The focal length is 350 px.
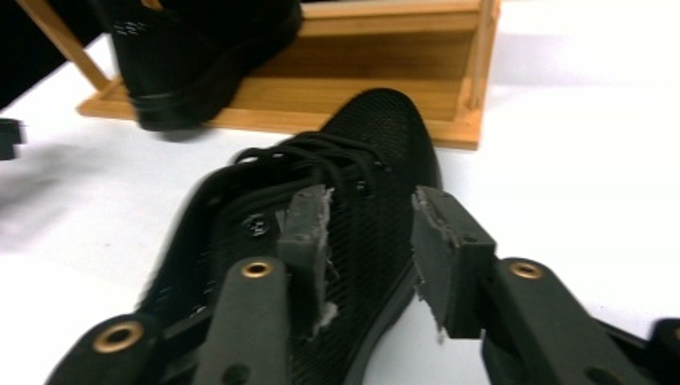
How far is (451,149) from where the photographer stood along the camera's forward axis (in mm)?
268

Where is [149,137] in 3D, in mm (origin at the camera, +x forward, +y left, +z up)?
(367, 200, 58)

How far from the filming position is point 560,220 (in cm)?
21.4

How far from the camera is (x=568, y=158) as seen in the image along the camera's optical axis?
0.242 m

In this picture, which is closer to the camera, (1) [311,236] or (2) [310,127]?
(1) [311,236]

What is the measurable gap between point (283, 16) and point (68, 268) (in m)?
0.334

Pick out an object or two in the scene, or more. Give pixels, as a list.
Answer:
- shoe (353, 178)

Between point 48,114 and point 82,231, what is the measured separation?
0.837ft

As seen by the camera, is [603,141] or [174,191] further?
[174,191]

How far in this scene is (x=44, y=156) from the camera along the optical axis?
38.6 cm

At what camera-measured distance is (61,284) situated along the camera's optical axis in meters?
0.263

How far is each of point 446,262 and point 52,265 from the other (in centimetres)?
32.6

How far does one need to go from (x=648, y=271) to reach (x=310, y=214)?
203 mm

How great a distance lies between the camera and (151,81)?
30.1cm

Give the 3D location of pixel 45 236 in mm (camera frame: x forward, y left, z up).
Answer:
(301, 255, -39)

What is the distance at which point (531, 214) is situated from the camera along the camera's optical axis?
220 mm

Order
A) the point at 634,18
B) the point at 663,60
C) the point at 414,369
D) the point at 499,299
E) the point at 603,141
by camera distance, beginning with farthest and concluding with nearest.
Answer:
the point at 634,18 → the point at 663,60 → the point at 603,141 → the point at 414,369 → the point at 499,299

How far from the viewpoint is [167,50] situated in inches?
11.86
